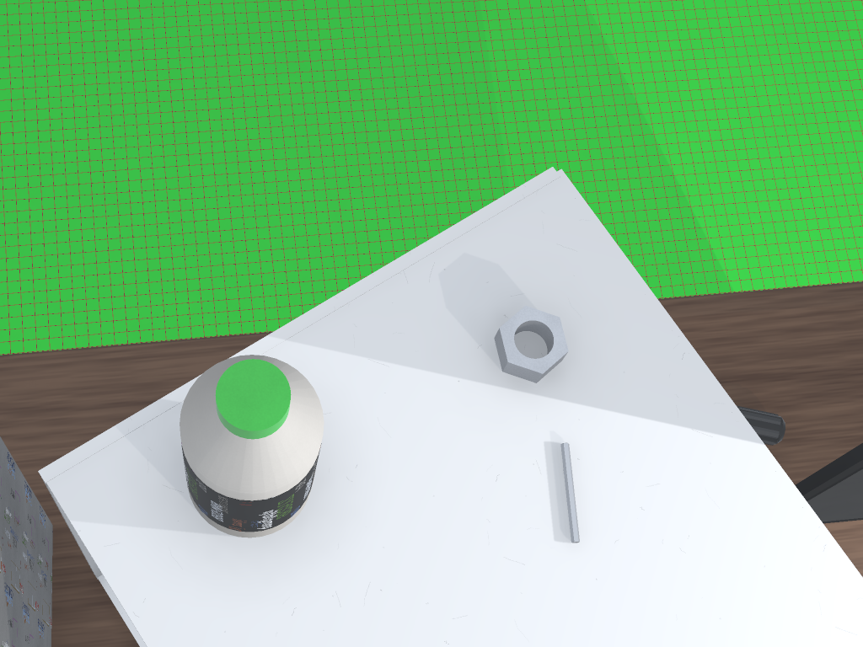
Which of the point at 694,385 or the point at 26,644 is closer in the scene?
the point at 694,385

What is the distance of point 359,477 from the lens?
0.740 metres

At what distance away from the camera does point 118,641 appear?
98.2cm

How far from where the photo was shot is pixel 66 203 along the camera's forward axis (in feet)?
6.473

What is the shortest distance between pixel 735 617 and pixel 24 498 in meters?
0.406

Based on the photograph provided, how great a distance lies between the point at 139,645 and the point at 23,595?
146 millimetres

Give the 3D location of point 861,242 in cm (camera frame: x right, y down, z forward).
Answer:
(60.4, -11.4, 210.0)

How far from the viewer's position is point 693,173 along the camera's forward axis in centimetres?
210.2

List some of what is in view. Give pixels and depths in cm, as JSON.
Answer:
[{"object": "nut", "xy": [536, 325], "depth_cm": 76.7}]

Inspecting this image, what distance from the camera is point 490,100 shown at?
2099mm

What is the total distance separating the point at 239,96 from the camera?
2.054 metres

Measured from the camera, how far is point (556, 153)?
2085mm

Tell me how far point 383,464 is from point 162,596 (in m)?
0.124

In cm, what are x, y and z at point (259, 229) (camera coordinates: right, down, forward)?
(-22.9, -12.5, 199.5)

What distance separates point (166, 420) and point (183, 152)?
1.326 m

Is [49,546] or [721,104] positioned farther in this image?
[721,104]

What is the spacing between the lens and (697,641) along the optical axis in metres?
0.735

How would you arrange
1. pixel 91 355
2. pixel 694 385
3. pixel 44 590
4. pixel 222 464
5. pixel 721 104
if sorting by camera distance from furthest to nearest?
pixel 721 104, pixel 91 355, pixel 44 590, pixel 694 385, pixel 222 464
